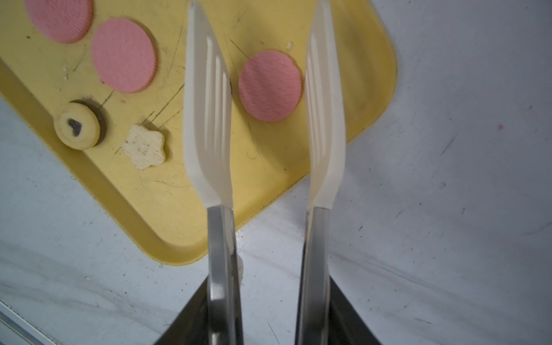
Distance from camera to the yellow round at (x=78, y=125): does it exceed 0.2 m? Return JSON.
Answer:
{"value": false}
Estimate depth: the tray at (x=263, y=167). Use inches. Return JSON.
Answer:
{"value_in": 5.8}
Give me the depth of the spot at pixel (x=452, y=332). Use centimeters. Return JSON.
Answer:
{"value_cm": 17.4}
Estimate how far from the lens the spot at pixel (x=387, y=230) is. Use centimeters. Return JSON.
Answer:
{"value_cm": 15.7}
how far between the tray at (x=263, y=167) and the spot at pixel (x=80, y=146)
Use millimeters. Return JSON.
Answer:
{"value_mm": 132}
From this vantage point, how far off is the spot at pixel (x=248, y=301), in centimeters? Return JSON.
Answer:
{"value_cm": 17.3}
